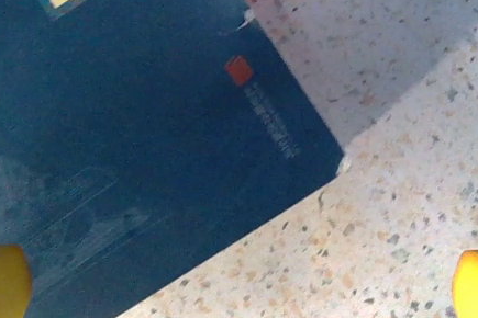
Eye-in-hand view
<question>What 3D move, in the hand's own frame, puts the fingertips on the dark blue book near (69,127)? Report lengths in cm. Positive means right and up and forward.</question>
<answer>-4.4, 2.0, 2.9</answer>
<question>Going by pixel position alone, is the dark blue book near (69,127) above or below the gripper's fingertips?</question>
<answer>above</answer>
